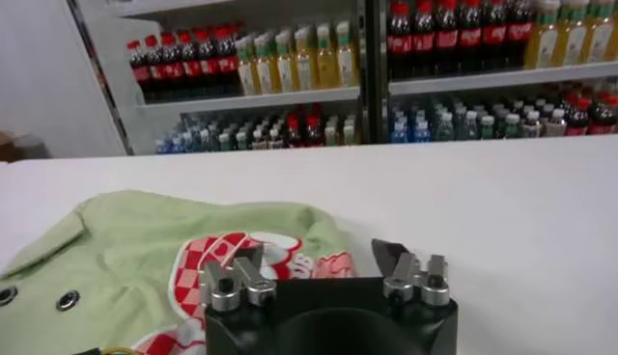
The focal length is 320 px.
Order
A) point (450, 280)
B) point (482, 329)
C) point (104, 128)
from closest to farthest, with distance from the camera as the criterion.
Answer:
1. point (482, 329)
2. point (450, 280)
3. point (104, 128)

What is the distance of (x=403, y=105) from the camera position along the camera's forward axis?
4.420 ft

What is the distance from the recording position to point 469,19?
99.4 cm

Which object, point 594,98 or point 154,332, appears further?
point 594,98

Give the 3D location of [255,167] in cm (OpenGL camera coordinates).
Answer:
(-7.8, 1.9, -43.9)

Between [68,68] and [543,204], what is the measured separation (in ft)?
8.147

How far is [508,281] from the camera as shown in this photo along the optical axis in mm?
223

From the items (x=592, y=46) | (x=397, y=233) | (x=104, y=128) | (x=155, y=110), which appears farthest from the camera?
(x=104, y=128)

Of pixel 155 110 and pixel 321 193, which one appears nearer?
pixel 321 193

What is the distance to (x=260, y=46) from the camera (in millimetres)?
1129

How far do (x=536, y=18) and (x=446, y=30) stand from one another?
0.872 ft

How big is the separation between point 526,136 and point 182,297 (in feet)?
4.005

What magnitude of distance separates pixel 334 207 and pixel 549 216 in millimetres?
192

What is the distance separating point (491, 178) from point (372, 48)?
2.577 feet

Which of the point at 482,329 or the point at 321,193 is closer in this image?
the point at 482,329

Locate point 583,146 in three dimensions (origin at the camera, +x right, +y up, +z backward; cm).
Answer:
(32.6, 4.2, -38.1)

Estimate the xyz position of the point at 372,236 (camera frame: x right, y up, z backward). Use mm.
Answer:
(53, -49, -283)

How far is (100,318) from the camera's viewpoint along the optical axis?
234 mm

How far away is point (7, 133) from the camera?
224.0 centimetres

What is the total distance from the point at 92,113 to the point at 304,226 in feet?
7.709

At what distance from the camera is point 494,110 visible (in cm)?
118.7

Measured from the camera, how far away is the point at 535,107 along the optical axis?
1.164m

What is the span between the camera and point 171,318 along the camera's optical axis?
225 millimetres
